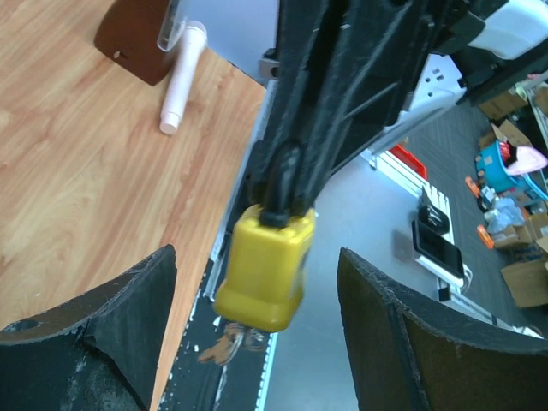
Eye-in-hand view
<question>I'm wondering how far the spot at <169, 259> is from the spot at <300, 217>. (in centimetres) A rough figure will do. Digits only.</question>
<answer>5</answer>
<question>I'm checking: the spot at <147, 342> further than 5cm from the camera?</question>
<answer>Yes.</answer>
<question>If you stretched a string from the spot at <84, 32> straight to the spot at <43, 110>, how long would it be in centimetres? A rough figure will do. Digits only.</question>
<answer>16</answer>
